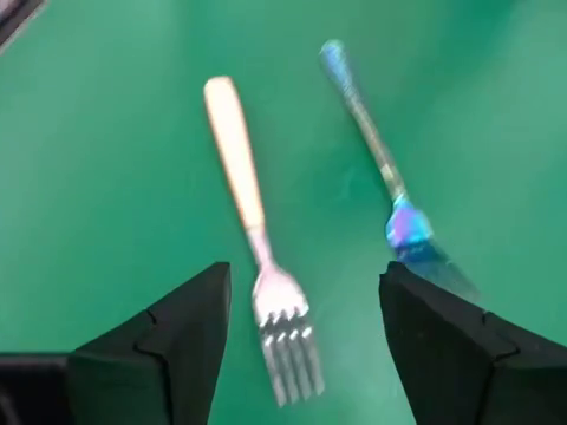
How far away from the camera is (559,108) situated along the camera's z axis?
0.31m

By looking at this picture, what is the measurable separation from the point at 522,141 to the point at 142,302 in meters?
0.29

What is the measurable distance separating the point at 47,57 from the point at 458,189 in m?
0.31

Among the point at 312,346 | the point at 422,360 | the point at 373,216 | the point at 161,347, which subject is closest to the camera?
the point at 161,347

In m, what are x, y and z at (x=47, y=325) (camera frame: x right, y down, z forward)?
(-0.128, 0.061, 0.202)

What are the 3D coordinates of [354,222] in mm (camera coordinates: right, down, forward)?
(45, 6, 248)

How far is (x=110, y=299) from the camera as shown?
21.1 cm

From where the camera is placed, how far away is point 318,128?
10.94 inches

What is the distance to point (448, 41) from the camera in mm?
332

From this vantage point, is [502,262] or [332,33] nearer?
[502,262]

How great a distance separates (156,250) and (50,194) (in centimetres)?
7.9

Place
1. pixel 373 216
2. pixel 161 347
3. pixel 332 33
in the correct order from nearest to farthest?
pixel 161 347 < pixel 373 216 < pixel 332 33

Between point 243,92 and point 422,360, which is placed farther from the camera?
point 243,92

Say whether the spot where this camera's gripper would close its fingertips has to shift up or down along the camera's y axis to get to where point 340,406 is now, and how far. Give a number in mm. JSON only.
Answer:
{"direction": "down", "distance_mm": 82}

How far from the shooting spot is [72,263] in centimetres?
21.7

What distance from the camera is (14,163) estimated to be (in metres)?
0.24

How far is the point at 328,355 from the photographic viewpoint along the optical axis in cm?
21.1

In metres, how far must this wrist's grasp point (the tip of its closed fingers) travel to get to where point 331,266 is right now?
0.13

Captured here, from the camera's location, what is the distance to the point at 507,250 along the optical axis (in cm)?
25.0

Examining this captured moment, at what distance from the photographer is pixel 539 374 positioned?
53mm

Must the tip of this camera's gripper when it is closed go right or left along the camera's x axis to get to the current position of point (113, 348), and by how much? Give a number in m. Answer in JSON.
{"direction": "left", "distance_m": 0.033}

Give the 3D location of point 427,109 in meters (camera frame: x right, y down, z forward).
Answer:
(0.108, -0.078, 0.296)

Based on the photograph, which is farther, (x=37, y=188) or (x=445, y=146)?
(x=445, y=146)

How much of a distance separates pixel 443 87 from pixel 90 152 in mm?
267

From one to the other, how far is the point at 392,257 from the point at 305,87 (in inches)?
5.64

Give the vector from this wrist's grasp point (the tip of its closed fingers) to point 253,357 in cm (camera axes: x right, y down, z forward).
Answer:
(-2.2, 5.9, 9.7)

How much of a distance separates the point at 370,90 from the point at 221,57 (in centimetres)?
11.8
